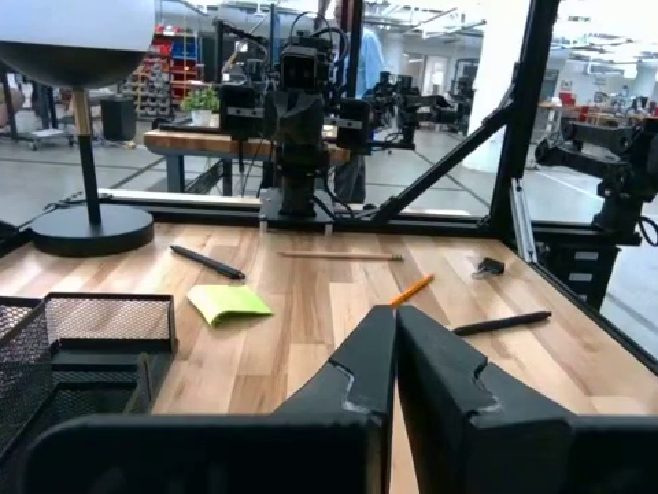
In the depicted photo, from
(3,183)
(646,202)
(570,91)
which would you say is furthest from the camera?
(570,91)

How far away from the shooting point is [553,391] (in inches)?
15.19

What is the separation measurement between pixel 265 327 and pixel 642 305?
113.39 inches

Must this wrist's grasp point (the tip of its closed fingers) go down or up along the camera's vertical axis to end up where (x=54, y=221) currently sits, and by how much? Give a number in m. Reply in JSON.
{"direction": "up", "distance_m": 0.055}

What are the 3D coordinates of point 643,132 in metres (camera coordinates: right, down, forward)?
(0.522, -0.190, 0.695)

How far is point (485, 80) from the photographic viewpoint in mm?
3773

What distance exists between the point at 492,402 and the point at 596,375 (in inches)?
17.23

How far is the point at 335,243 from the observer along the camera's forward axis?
0.714 meters

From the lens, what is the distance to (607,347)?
0.458 meters

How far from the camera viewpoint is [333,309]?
51.2cm

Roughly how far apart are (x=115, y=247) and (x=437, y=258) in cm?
45.9

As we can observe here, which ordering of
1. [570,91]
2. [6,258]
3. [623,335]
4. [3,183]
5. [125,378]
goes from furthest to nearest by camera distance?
[570,91], [3,183], [6,258], [623,335], [125,378]

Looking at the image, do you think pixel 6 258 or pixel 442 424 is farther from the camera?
pixel 6 258

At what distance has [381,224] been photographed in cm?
77.8

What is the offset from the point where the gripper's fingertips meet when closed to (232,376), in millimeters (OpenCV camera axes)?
(-101, 92, 280)

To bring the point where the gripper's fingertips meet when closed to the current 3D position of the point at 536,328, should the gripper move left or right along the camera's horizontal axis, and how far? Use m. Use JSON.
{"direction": "right", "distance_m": 0.219}

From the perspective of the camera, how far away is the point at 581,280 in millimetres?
805

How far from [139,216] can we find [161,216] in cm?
6.8

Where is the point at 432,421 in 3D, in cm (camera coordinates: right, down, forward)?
(1.7, 2.9, 7.2)

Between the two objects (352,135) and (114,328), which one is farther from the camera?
(352,135)

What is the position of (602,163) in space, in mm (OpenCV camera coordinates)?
(488, -148, 755)

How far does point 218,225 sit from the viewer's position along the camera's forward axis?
0.757 m

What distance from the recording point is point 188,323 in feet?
1.538

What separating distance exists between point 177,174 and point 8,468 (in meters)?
1.635

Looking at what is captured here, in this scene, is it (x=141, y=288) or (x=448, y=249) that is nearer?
(x=141, y=288)

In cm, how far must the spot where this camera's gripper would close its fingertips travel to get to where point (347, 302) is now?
42.3

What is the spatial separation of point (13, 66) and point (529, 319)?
675mm
